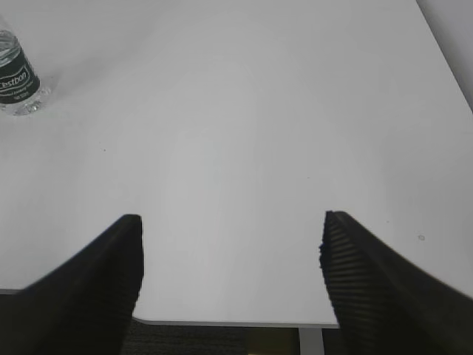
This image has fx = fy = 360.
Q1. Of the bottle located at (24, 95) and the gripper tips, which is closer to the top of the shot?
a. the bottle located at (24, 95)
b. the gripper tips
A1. a.

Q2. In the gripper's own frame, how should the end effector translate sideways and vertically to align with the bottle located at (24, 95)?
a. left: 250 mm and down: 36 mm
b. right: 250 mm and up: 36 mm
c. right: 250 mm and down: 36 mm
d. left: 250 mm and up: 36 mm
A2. a.

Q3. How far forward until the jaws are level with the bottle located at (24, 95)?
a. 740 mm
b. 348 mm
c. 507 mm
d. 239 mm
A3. b.

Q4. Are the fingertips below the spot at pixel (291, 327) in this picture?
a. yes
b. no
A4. b.

